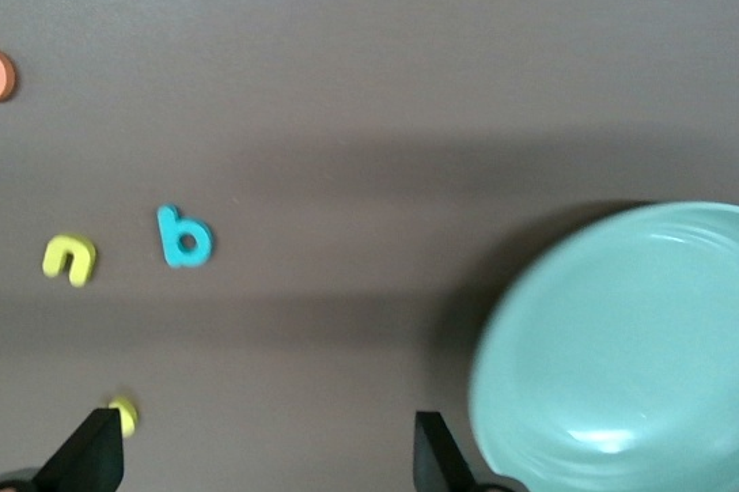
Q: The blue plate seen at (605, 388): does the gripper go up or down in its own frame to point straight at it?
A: You'd move down.
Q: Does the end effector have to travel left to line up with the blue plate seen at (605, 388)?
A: No.
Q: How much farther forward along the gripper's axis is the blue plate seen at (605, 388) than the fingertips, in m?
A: 0.135 m in the pointing direction.
